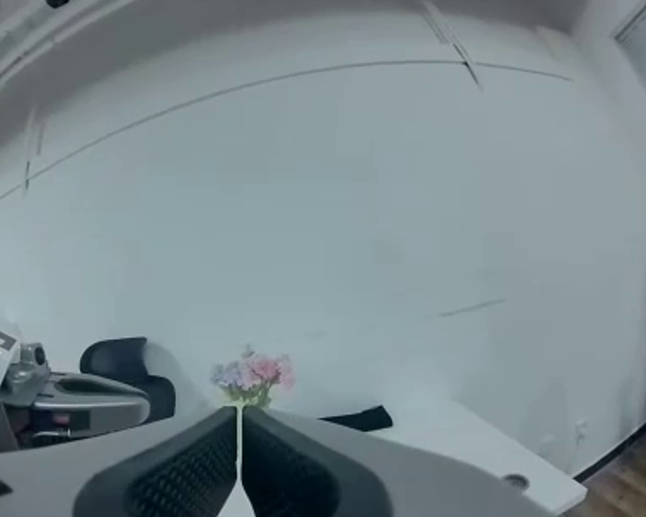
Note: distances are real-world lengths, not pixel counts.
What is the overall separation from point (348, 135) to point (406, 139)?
0.225 metres

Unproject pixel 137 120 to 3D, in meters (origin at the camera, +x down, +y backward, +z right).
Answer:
(-0.672, -0.914, -0.796)

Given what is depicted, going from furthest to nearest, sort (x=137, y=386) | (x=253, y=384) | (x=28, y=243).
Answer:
(x=28, y=243) > (x=137, y=386) > (x=253, y=384)

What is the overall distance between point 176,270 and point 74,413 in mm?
798

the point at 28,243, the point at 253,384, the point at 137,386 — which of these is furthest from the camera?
the point at 28,243

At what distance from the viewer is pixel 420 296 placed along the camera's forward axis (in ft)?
2.994

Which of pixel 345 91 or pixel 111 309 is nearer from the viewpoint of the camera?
pixel 111 309

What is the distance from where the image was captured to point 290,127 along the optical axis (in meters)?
0.962

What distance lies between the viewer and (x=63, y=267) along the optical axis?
78.5cm

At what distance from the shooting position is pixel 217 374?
63.4cm

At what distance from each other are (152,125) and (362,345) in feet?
4.082

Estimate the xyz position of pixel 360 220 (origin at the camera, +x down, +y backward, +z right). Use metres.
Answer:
(-0.130, -0.931, 0.132)

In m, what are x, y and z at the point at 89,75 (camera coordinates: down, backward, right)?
(-1.142, -0.943, -1.238)

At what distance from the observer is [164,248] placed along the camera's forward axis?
846mm

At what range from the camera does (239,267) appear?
86.5cm

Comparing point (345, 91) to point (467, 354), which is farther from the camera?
point (345, 91)

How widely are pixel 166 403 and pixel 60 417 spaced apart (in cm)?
70.0

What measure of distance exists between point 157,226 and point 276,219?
470mm

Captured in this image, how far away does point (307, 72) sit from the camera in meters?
1.013

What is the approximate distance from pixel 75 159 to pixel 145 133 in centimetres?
43.0

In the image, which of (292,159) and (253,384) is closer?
(253,384)

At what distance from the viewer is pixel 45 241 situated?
0.788 meters

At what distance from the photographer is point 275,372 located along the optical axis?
1.896 feet
